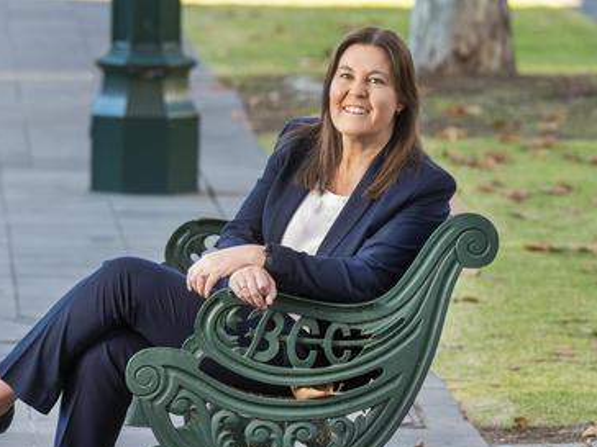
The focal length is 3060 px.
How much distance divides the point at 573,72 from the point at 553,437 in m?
14.6

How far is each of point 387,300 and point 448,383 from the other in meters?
3.16

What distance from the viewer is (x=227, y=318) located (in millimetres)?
7259

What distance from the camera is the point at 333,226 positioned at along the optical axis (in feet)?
26.0

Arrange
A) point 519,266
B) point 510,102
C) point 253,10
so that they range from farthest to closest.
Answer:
1. point 253,10
2. point 510,102
3. point 519,266

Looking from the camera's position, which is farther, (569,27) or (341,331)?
(569,27)

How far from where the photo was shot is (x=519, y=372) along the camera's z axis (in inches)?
427

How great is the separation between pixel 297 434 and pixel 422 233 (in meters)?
0.71

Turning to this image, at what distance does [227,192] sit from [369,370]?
29.1ft

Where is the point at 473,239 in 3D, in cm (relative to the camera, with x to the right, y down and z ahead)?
(41, 4, 725)

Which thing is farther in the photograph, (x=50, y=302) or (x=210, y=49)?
(x=210, y=49)

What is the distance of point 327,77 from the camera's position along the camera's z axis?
26.1ft

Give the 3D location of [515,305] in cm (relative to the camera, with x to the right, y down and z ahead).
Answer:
(89, 33, 1253)

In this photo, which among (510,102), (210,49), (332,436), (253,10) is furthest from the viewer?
(253,10)

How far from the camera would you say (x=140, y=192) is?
16115 mm

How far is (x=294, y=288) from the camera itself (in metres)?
7.46

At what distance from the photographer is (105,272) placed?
7.72m

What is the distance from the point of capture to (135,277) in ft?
25.3

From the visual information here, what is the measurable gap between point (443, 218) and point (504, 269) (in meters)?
5.85

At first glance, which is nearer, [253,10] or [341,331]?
[341,331]

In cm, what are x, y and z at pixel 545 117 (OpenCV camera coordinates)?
(167, -72, 2078)

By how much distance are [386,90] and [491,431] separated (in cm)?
215

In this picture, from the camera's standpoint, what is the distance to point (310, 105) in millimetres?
20984
